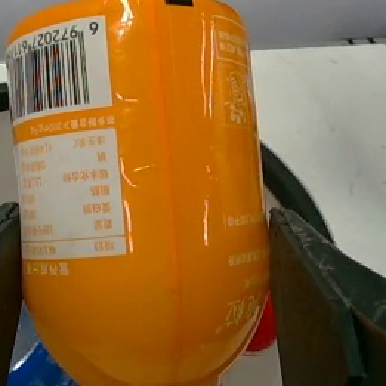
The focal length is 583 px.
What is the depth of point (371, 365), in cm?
6.5
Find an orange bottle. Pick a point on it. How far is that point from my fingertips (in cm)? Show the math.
Where the fingertips would meet: pixel (148, 219), depth ≈ 14.9 cm
Orange bottle: pixel (138, 222), depth ≈ 11.4 cm
Forward = object depth − fingertip depth = 11.4 − 14.9 = -3.5 cm
Right of the fingertips ≈ -0.1 cm
Down from the fingertips ≈ -0.3 cm
Total distance = √(forward² + right² + down²) = √((-3.5)² + (-0.1)² + (-0.3)²) = 3.5 cm
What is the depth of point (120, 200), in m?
0.11
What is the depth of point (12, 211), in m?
0.14
